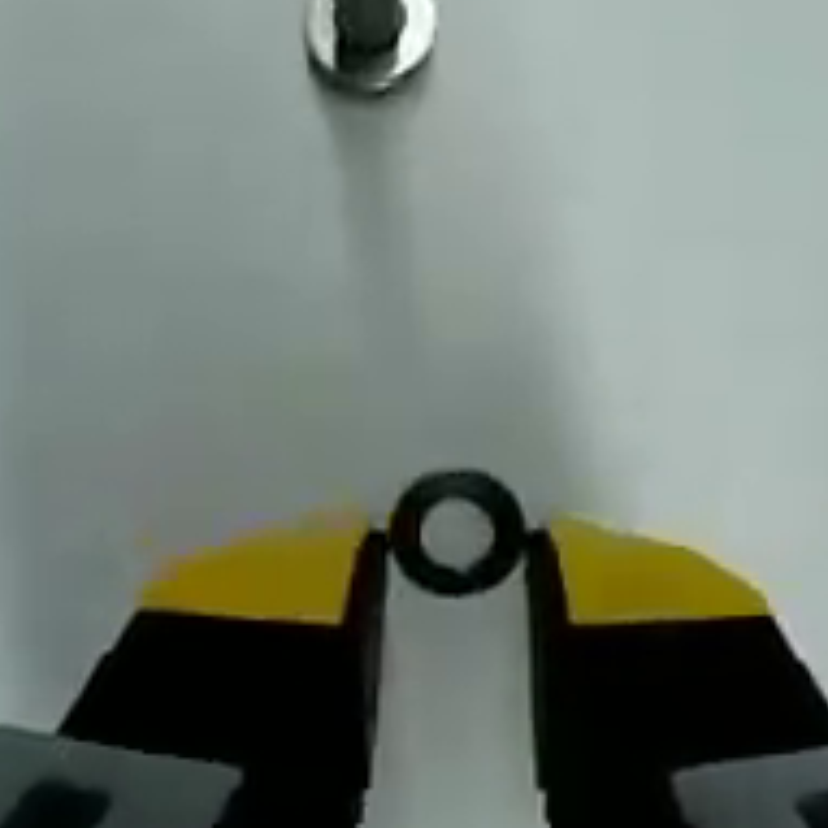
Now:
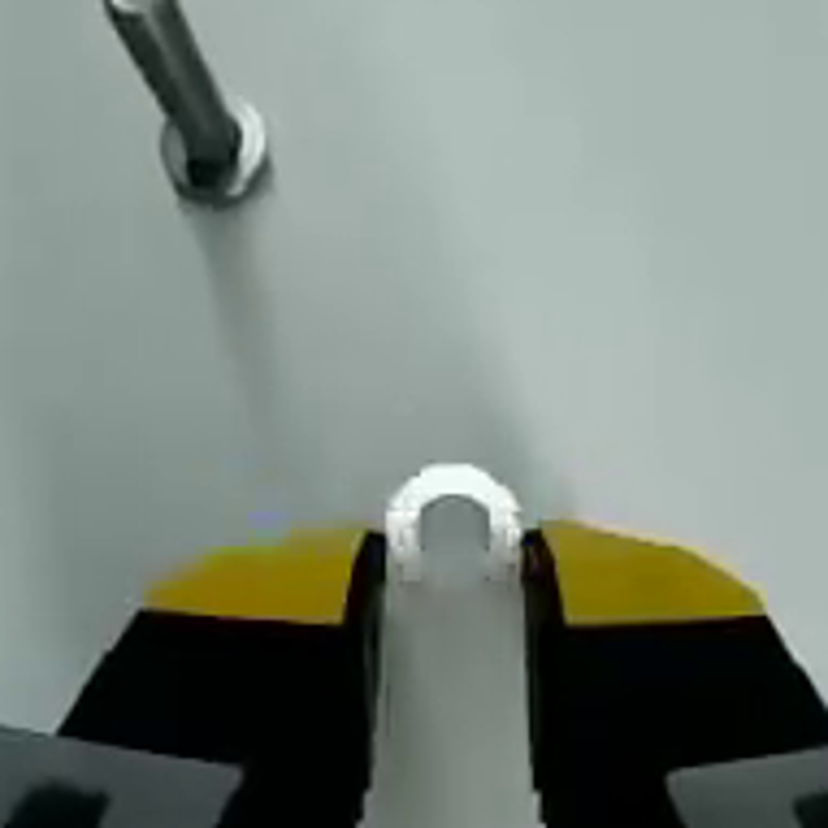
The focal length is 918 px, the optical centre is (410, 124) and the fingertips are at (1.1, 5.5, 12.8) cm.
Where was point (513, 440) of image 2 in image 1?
[576, 423]
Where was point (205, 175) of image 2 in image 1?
[355, 61]
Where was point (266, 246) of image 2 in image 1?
[412, 155]
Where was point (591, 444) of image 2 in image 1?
[659, 430]
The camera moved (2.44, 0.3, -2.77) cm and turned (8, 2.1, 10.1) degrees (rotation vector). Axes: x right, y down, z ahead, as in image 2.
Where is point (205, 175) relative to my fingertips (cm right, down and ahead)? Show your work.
Match in image 1: (355, 61)
Lens distortion: small
Corrected for the turn = (355, 61) rotated by (-8, -2.1, -10.1) degrees = (322, 202)
Shift in x = 322 - 205 = 117 px
Pixels from centre = 322 - 410 = -88 px
Depth = (focal length * move right - pixels from centre * move ahead) / shift = (918 * 2.44 - (-88) * (-2.77)) / 117 = (2239.92 - 243.76) / 117 = 1996.16 / 117 = 17.1 cm
Right of the camera = (x - centre x) * depth / focal length = (205 - 410) * 17.1 / 918 = -3.8 cm
Down from the camera = (y - centre y) * depth / focal length = (175 - 124) * 17.1 / 918 = 1.0 cm
Offset = (right, down, depth) - fingertips = (-3.8, 1.0, 17.1) - (1.1, 5.5, 12.8) = (-4.9, -4.5, 4.3) cm
Between the fingers? no
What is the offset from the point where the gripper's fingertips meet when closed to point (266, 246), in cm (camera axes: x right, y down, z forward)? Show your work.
Match in image 1: (412, 155)
Lens distortion: small
Corrected for the turn = (412, 155) rotated by (-8, -2.1, -10.1) degrees = (395, 286)
Shift in x = 395 - 266 = 129 px
Pixels from centre = 395 - 410 = -15 px
Depth = (focal length * move right - pixels from centre * move ahead) / shift = (918 * 2.44 - (-15) * (-2.77)) / 129 = (2239.92 - 41.55) / 129 = 2198.37 / 129 = 17.0 cm
Right of the camera = (x - centre x) * depth / focal length = (266 - 410) * 17.0 / 918 = -2.7 cm
Down from the camera = (y - centre y) * depth / focal length = (246 - 124) * 17.0 / 918 = 2.3 cm
Offset = (right, down, depth) - fingertips = (-2.7, 2.3, 17.0) - (1.1, 5.5, 12.8) = (-3.8, -3.2, 4.2) cm
Between the fingers? no
